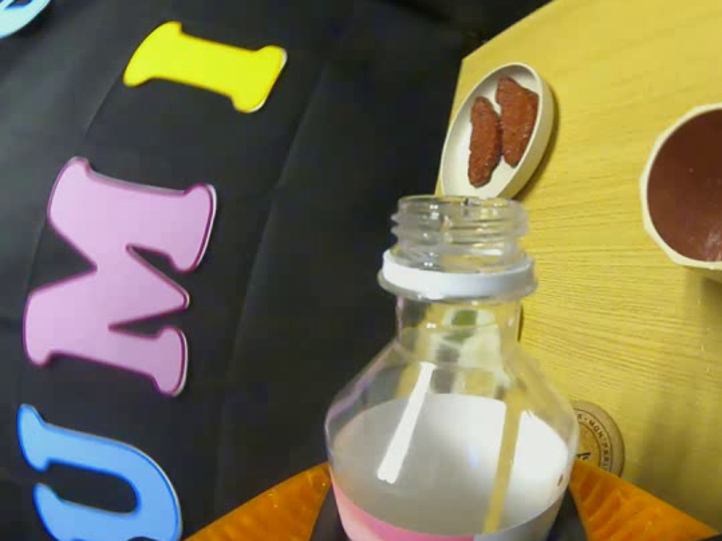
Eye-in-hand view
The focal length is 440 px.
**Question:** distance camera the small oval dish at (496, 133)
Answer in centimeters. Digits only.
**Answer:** 47.9

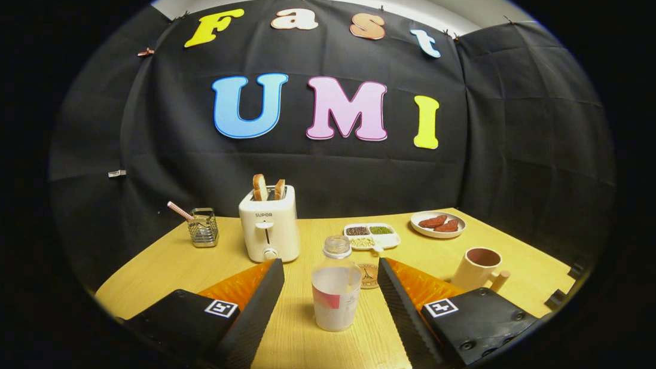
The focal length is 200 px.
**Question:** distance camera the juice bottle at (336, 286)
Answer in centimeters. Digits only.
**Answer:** 18.3

